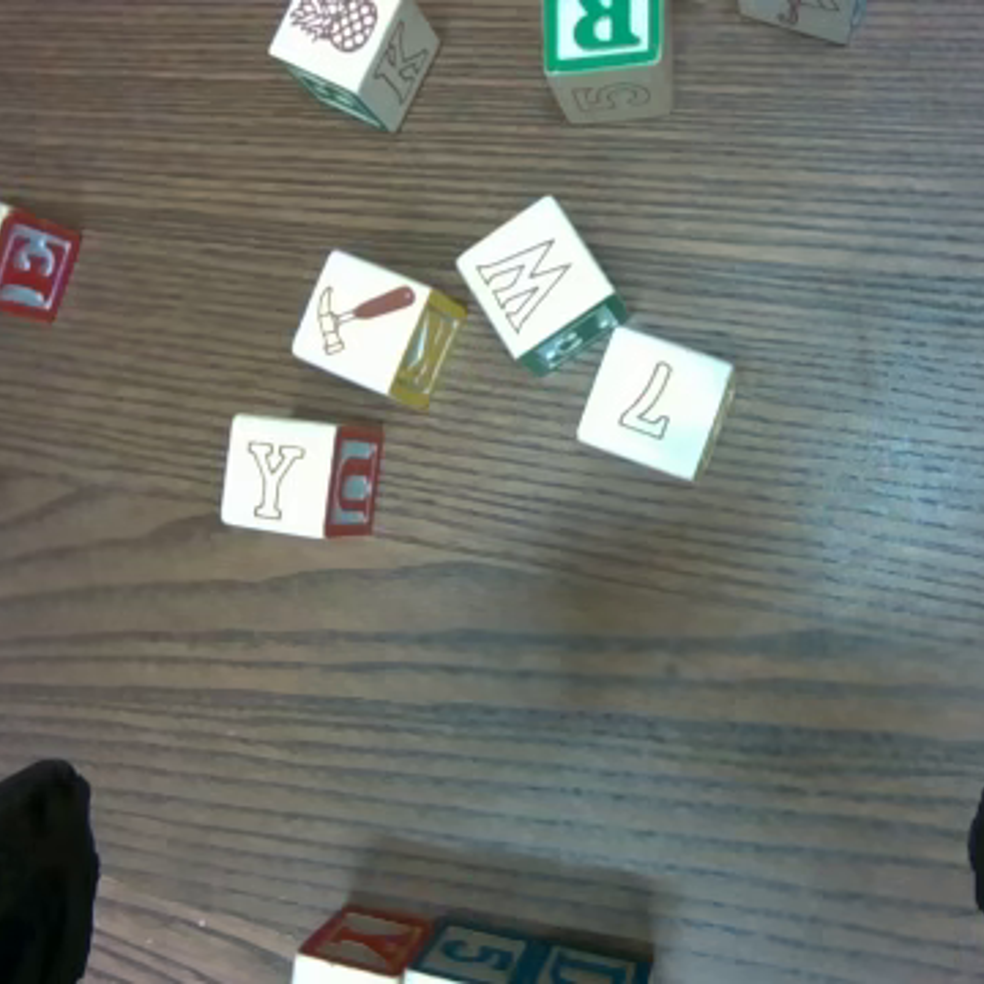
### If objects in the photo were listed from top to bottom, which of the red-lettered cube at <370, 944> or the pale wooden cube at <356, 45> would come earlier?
the pale wooden cube

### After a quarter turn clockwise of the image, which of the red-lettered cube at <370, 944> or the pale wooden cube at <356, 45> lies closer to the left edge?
the red-lettered cube

